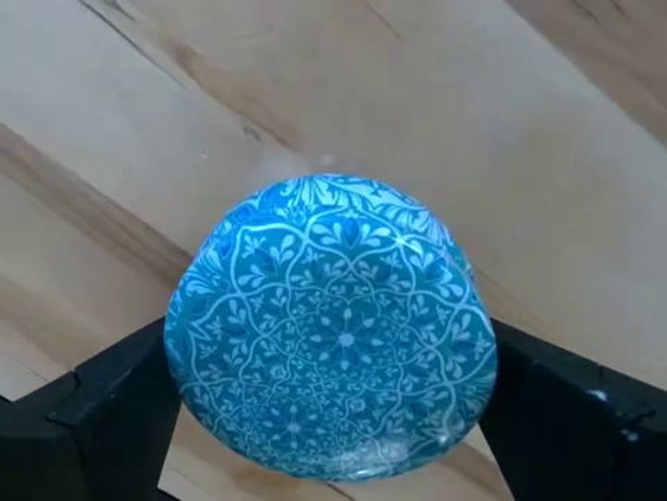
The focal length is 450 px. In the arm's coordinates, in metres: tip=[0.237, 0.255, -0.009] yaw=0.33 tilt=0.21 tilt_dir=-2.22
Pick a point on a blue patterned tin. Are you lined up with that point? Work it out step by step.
Blue patterned tin: pixel (330, 327)
Going straight down, the gripper lands at: (329, 326)
Offset right in the image ≈ 0.001 m
Offset up in the image ≈ 0.020 m
Image right, in the arm's axes = (cos(yaw), sin(yaw)) = (cos(0.33), sin(0.33)) = (0.946, 0.324)
Image up, in the arm's axes = (-sin(yaw), cos(yaw)) = (-0.324, 0.946)
Move = offset right × image right + offset up × image up = 0.001 × (0.946, 0.324) + 0.020 × (-0.324, 0.946) = (-0.006, 0.019) m
Target = tip + move = (0.237, 0.255) + (-0.006, 0.019) = (0.231, 0.274) m
Length of the move = √((-0.006)² + 0.019²) = 0.01992 m
Lined up (within 0.02 m)? 0.01992 < 0.02, so yes
